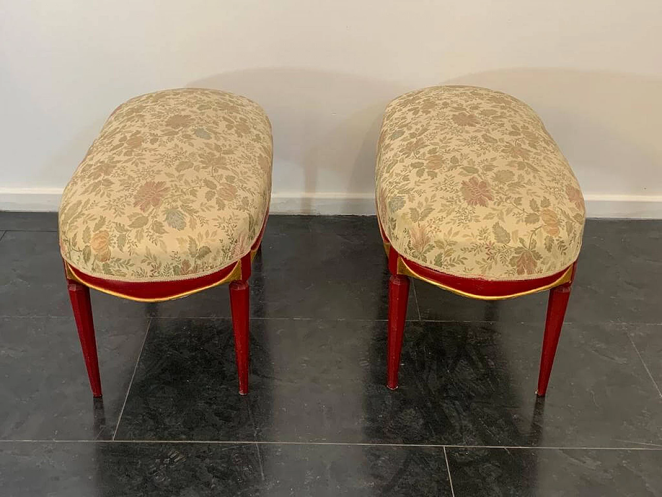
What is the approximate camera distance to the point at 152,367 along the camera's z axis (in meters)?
1.62

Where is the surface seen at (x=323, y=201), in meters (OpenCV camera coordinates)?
(-0.02, -0.14, 2.15)

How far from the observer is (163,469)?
1.39m

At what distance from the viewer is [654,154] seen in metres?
2.11

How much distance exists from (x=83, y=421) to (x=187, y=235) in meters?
0.52

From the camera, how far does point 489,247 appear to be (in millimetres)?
1258

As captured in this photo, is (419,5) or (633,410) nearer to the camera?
(633,410)

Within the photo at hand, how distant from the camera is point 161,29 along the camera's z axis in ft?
6.10

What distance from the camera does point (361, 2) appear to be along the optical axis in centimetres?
182

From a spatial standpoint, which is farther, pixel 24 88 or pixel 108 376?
pixel 24 88

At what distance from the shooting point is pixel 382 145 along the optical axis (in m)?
1.58

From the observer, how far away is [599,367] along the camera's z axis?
5.37 feet

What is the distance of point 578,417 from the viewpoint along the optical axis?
151 cm

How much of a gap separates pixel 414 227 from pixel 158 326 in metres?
0.76

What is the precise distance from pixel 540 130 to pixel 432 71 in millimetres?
476

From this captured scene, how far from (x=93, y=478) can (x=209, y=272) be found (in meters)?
0.48

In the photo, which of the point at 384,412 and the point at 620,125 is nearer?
the point at 384,412

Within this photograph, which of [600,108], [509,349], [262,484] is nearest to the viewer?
[262,484]

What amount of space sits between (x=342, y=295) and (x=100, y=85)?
89cm

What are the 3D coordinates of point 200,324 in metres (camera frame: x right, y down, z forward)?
(-0.32, 0.19, 1.74)

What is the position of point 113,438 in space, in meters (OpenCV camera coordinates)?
(-0.45, 0.39, 1.44)

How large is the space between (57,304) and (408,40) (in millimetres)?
1149

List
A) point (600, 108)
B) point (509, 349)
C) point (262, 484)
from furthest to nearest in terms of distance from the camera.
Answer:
point (600, 108) → point (509, 349) → point (262, 484)
